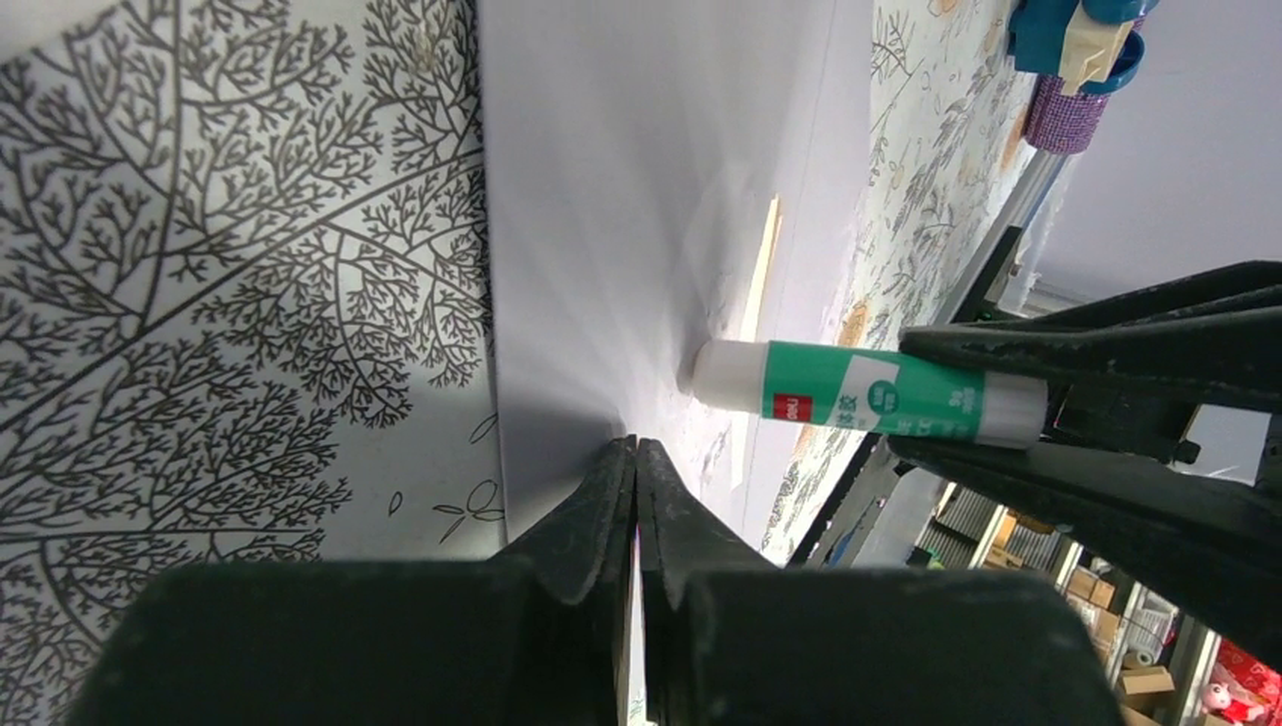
the green glue stick width estimate	1.8 centimetres
the green glue stick maximum length	7.7 centimetres
